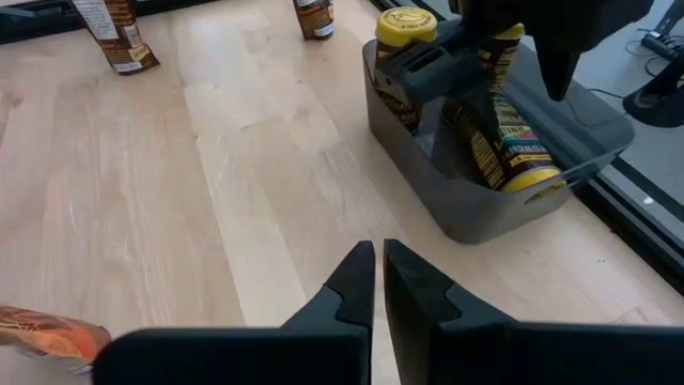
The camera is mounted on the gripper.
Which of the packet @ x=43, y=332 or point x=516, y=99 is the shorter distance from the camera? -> The packet @ x=43, y=332.
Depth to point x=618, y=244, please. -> Approximately 10.9 inches.
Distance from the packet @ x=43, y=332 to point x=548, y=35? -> Approximately 12.6 inches.
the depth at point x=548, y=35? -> Approximately 7.4 inches.
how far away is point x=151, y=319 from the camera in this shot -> Approximately 9.8 inches.
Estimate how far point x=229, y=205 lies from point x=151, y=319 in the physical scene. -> Approximately 4.2 inches.
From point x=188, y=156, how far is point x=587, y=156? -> Approximately 14.2 inches.
